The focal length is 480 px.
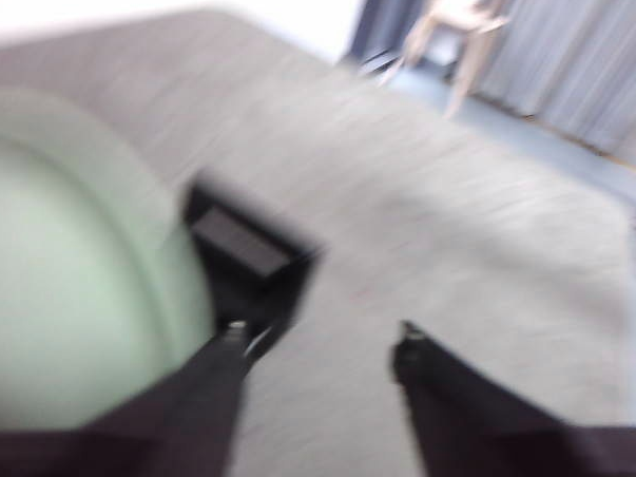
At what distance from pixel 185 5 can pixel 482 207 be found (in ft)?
1.940

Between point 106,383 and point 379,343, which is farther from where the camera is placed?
point 379,343

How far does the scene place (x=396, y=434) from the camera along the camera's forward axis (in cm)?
33.6

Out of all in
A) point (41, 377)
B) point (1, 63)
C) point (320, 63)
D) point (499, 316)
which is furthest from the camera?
point (320, 63)

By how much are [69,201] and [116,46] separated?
1.803ft

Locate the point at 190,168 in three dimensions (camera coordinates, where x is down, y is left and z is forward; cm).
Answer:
(-7.4, 13.4, 50.7)

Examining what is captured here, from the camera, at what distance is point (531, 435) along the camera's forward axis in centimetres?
6.5

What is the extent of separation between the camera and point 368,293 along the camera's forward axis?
1.426ft

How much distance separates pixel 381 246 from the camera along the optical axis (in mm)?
489

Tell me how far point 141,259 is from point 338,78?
645mm

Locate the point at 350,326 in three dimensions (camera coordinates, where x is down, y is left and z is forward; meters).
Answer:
(0.074, -0.027, 0.400)

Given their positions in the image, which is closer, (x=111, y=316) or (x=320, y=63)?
(x=111, y=316)

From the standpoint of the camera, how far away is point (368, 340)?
1.291ft

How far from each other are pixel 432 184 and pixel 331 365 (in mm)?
325

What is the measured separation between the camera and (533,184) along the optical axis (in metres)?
0.682

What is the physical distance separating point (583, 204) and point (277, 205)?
0.454 meters

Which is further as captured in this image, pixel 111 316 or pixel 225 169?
pixel 225 169

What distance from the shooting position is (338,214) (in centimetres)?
51.0

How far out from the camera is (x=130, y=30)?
70.6 centimetres

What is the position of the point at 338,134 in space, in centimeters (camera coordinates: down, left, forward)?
(-14.0, -2.7, 64.3)

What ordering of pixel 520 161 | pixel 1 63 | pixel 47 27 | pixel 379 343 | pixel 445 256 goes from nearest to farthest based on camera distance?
1. pixel 379 343
2. pixel 445 256
3. pixel 1 63
4. pixel 47 27
5. pixel 520 161

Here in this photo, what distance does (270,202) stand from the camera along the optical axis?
49.9cm

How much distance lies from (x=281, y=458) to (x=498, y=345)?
0.743ft
